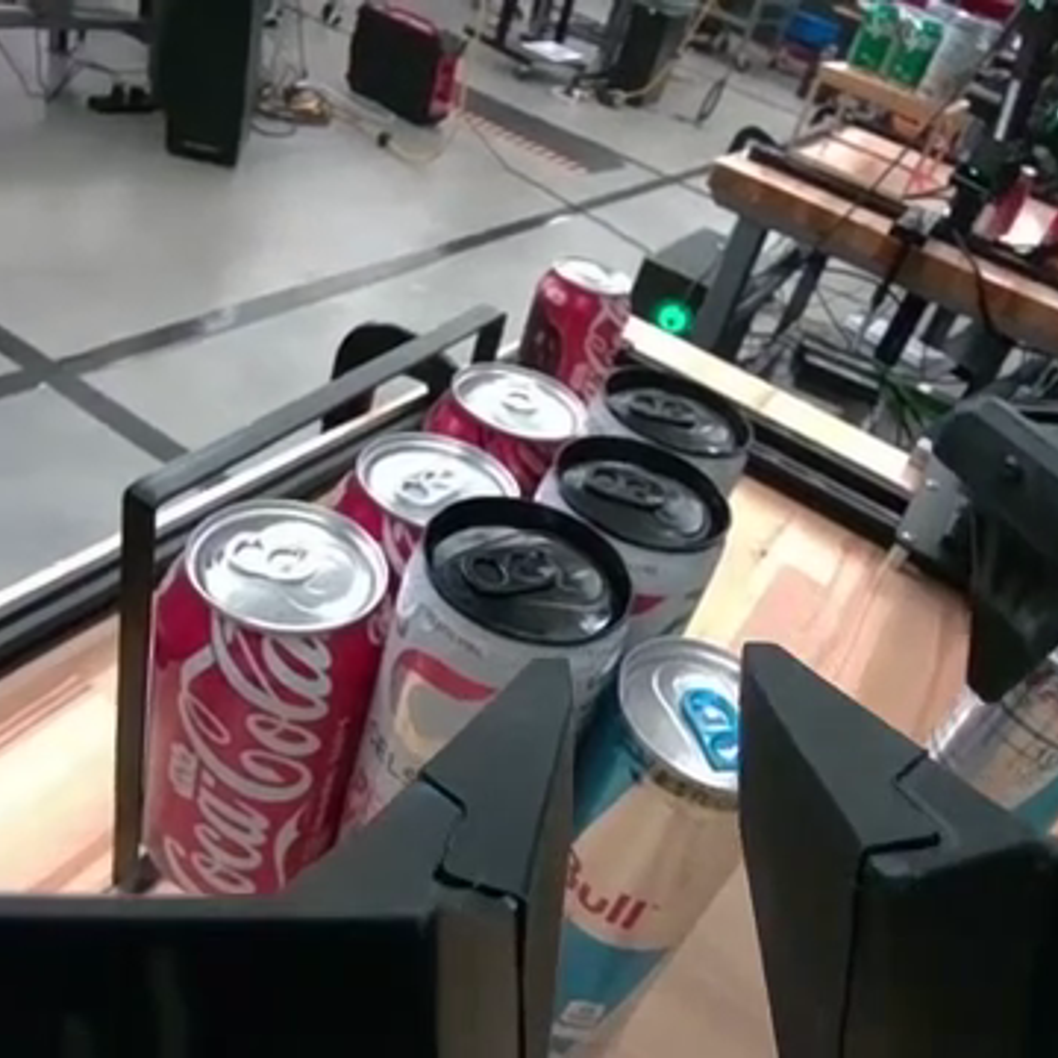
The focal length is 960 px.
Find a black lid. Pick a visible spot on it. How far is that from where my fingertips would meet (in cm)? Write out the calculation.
Where the fingertips would meet: at (626, 703), depth ≈ 11.0 cm
Black lid: at (527, 571), depth ≈ 23.4 cm
Forward = object depth - fingertip depth = 23.4 - 11.0 = 12.4 cm
Right of the fingertips ≈ -1.3 cm
Down from the fingertips ≈ -1.1 cm
Distance = √(forward² + right² + down²) = √(12.4² + (-1.3)² + (-1.1)²) = 12.5 cm
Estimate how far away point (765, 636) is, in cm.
58.2
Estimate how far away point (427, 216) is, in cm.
357.5
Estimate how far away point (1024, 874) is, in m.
0.054
